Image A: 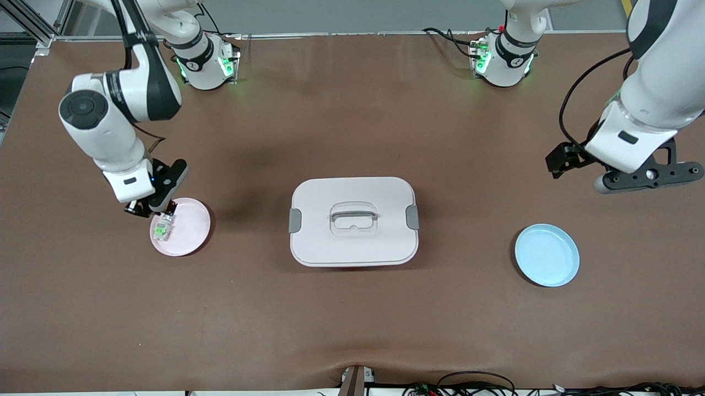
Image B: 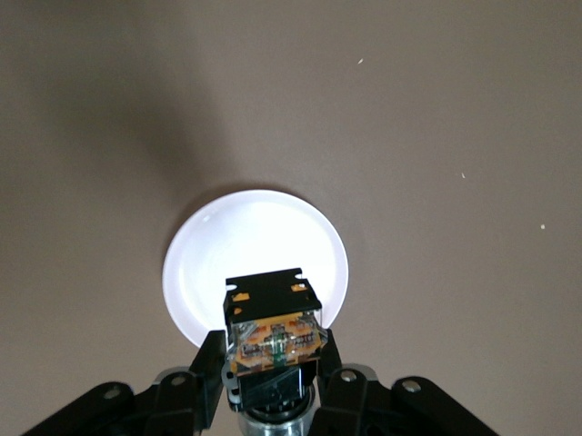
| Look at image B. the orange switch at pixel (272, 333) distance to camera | 5.0 in |
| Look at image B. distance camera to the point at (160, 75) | 12.3 in |
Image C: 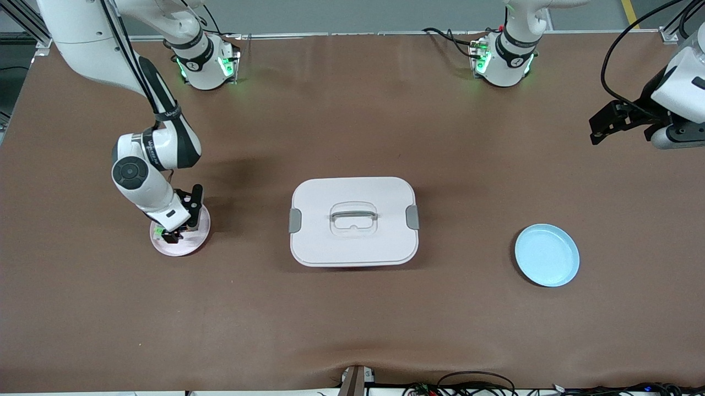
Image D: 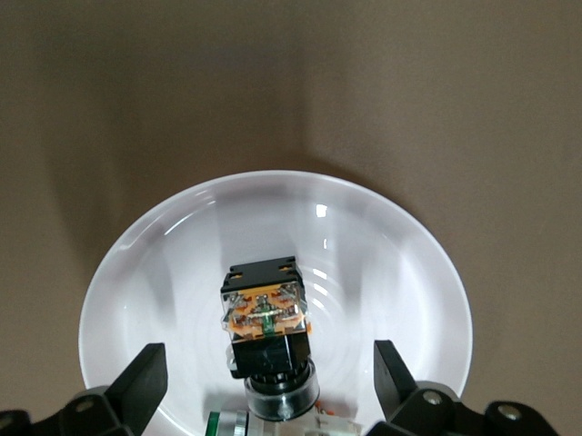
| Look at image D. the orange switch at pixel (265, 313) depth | 5.8 in |
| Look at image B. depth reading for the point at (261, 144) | 13.4 in |
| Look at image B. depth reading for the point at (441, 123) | 14.4 in |
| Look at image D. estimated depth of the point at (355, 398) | 7.5 in |
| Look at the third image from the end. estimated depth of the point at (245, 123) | 13.1 in |
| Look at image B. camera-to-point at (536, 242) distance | 16.5 in |
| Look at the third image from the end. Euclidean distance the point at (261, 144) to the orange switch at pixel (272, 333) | 9.5 in |
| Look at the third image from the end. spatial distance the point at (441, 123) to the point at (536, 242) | 7.6 in |
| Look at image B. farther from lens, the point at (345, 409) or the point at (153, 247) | the point at (153, 247) |
